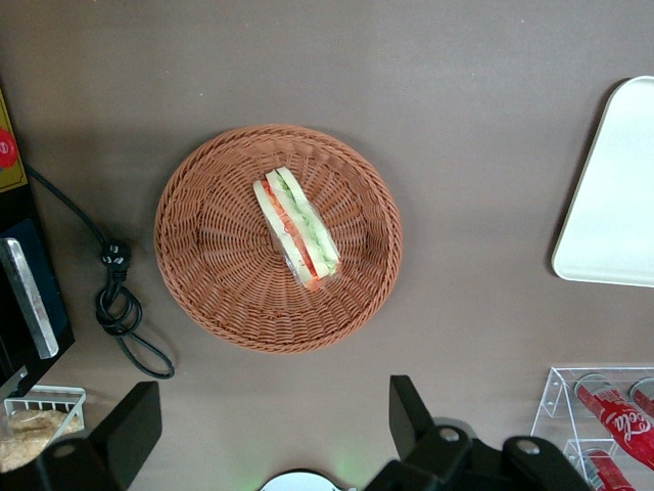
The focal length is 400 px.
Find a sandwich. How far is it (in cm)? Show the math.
Position in the image: (310, 250)
Edge pixels: (277, 238), (319, 217)
Apparent span = sqrt((319 - 277)**2 + (238 - 217)**2) = 47 px
True span ~ 5.1 cm
Depth = focal length * true span / apparent span = 400 * 5.1 / 47 = 43.4 cm
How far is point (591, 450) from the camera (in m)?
0.598
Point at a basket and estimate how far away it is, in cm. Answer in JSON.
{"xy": [226, 273], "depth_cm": 52.9}
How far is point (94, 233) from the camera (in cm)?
50.6
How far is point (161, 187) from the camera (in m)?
0.496
